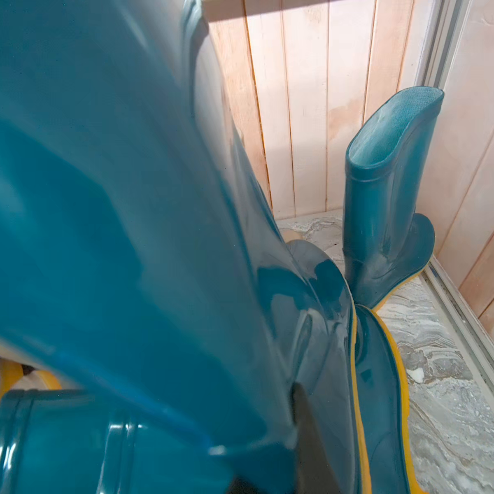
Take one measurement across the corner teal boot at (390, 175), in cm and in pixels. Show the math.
Physical size: about 26.1 cm
Opposite edges: (383, 300), (396, 93)
Size in pixels = sqrt((396 - 383)^2 + (300 - 93)^2) = 207 px
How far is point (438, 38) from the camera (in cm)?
41.1
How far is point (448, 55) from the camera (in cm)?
41.3
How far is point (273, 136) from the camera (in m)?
0.500
